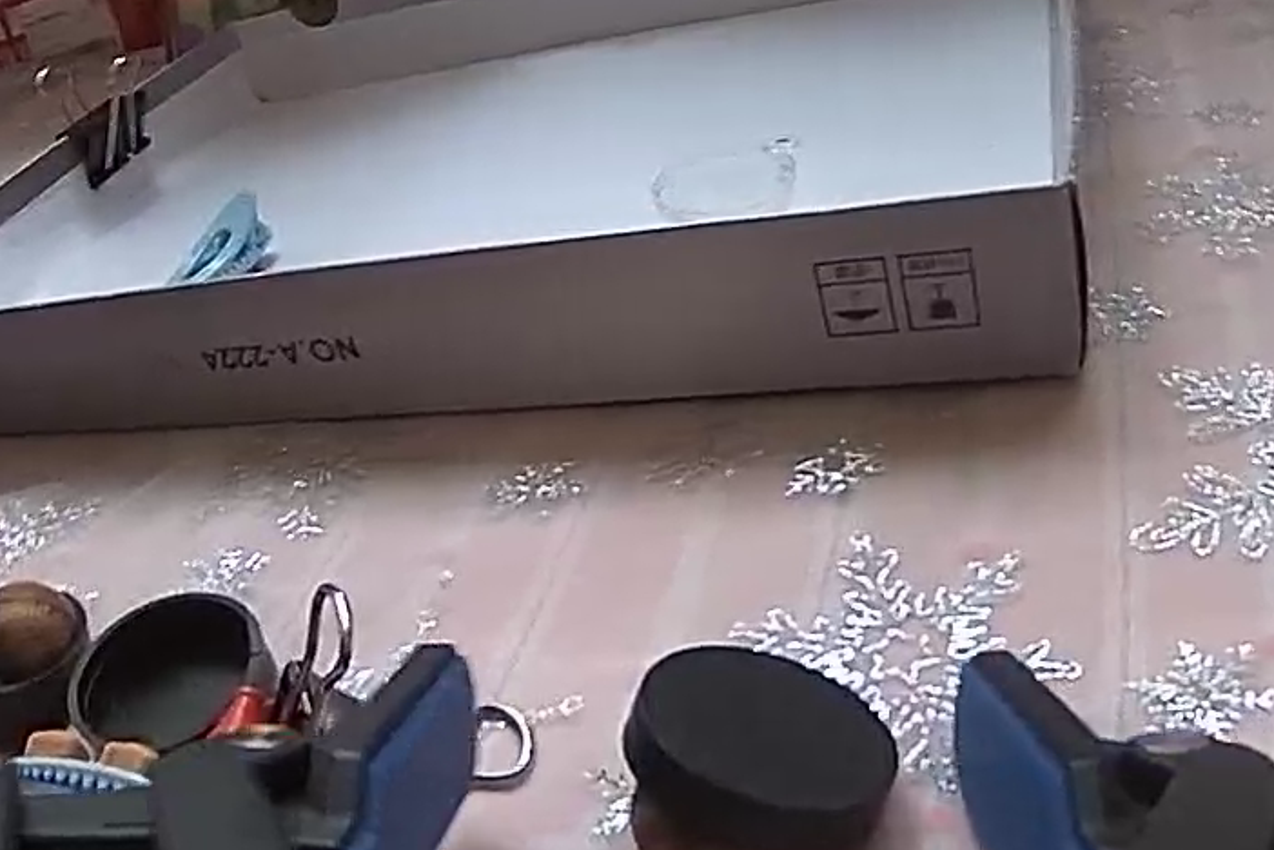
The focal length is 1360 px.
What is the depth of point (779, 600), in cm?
19.7
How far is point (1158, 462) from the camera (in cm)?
20.2
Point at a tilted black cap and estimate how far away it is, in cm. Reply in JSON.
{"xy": [759, 760], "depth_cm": 15.3}
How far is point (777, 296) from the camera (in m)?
0.23
